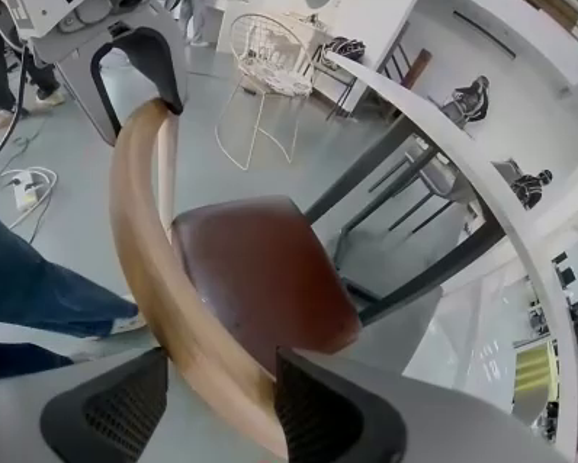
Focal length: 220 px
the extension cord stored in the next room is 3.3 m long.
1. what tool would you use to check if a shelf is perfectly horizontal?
a spirit level
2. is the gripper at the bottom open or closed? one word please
open
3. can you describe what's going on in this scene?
a gripper is up close to a chair with a brown seat and a curved wooden back, in a bright indoor room with a grey floor. there's a white wire chair and some other chairs further back, plus a person's legs in jeans on the left. part of another machine is visible at the top left.
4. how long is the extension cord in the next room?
it's 3.3 m long.
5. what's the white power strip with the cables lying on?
the floor
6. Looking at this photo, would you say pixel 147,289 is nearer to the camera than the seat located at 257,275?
Yep
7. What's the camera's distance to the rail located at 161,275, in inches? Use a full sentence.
Seen from the camera, the rail located at 161,275 lies at a depth of 3.7 inches.
